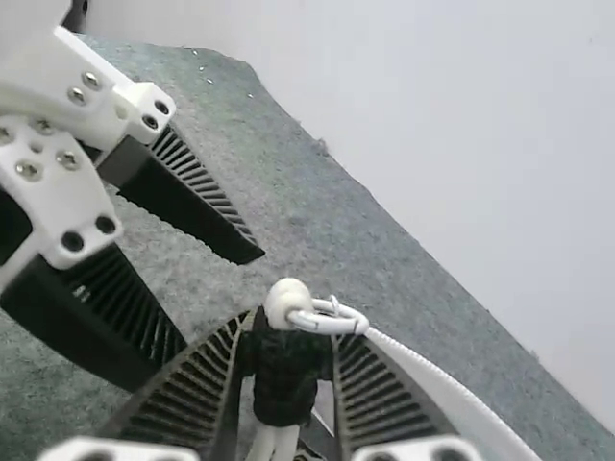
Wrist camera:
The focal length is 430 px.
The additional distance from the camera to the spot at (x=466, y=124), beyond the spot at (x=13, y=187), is 14.7 inches.
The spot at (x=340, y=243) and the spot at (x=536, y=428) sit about 10.2 inches from each other.
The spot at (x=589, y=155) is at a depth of 16.1 inches.
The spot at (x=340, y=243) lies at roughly 19.0 inches from the camera.
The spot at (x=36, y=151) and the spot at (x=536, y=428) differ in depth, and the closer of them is the spot at (x=36, y=151).
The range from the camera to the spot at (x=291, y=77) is 24.9 inches.
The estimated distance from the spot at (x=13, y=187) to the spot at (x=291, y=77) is 22.6 inches.
